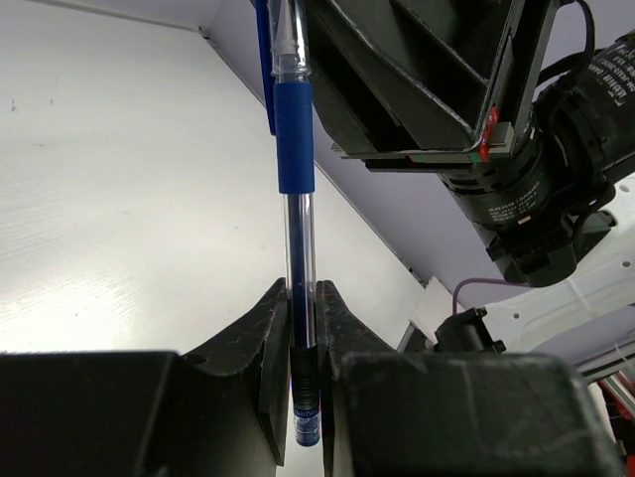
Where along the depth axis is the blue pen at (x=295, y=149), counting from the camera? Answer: About 10.0 centimeters.
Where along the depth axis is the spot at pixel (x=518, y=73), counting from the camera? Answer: About 14.9 centimeters.
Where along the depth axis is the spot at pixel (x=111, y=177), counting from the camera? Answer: About 42.8 centimeters.
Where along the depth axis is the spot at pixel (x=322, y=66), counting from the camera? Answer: About 12.3 centimeters.
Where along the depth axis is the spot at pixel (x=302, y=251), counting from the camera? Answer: About 10.8 centimeters.
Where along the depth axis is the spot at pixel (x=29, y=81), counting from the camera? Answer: About 43.4 centimeters.
